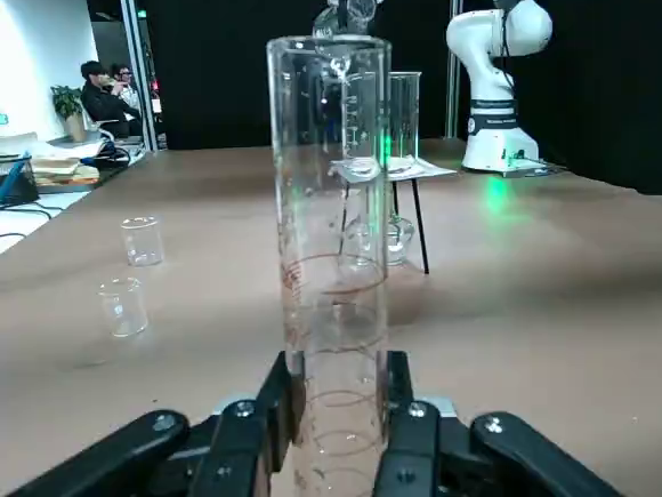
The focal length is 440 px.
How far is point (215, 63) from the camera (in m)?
1.513
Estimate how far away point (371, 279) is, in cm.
11.3
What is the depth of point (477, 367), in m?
0.388
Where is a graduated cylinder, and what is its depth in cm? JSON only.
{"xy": [333, 234], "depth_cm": 11.0}
